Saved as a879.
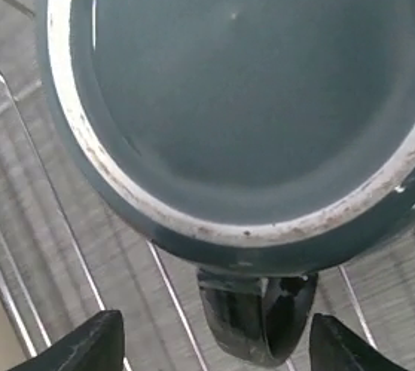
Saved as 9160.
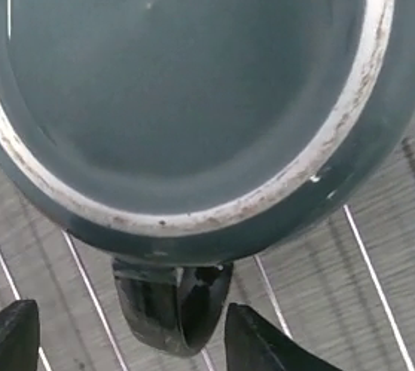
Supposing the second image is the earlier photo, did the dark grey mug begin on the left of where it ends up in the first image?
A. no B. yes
B. yes

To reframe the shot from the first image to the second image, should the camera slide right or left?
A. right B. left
A. right

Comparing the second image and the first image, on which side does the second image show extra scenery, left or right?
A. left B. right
B. right

